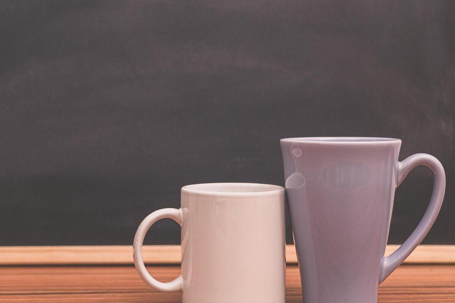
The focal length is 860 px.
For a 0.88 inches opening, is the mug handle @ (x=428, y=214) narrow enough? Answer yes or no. No
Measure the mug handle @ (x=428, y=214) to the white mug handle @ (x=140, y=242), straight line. approx 8 inches
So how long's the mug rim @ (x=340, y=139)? Maybe 4 inches.
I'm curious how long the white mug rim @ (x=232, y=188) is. Maybe 3 inches.
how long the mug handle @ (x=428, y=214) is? Around 4 inches, longest side.
